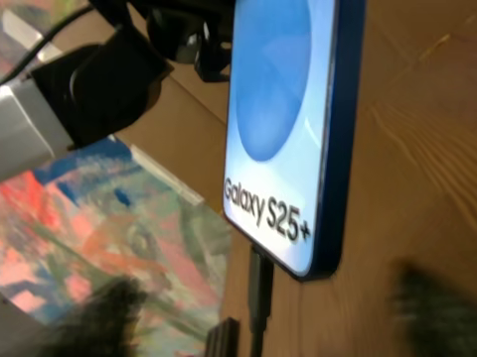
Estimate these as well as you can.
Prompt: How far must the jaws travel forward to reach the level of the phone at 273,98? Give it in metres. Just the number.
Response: 0.023

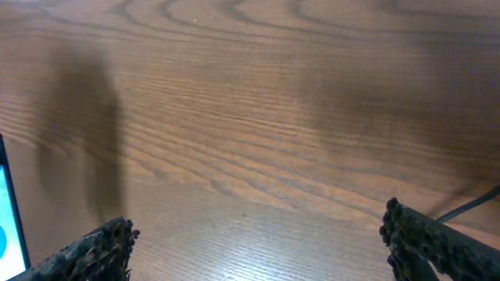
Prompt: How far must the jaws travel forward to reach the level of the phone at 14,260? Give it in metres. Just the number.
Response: 0.090

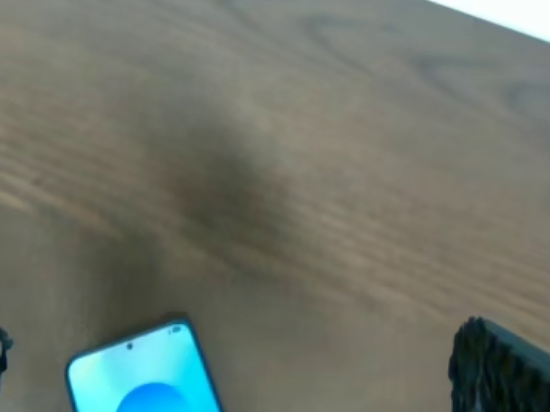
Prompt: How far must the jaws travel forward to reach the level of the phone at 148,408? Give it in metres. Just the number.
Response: 0.120

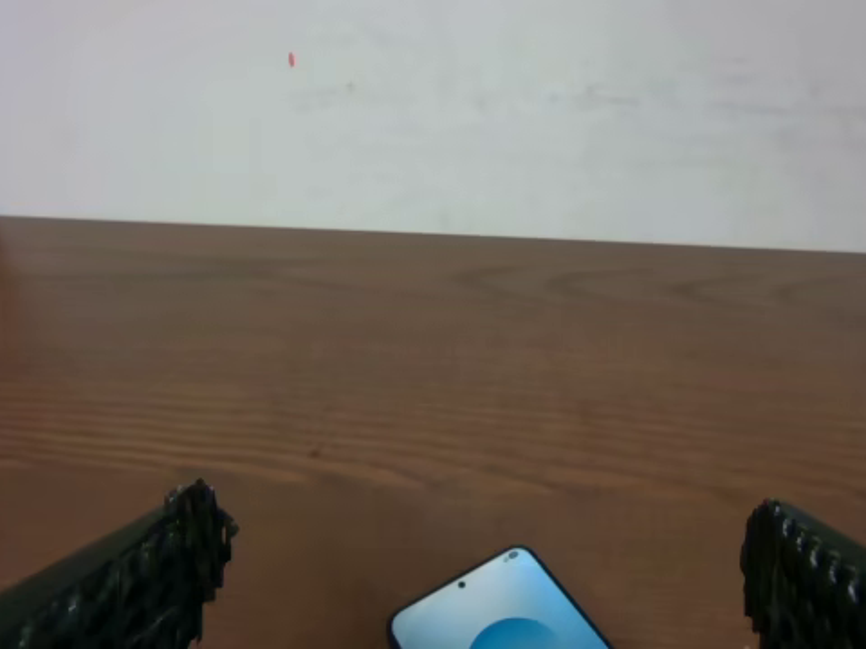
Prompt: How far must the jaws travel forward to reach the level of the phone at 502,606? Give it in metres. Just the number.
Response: 0.102

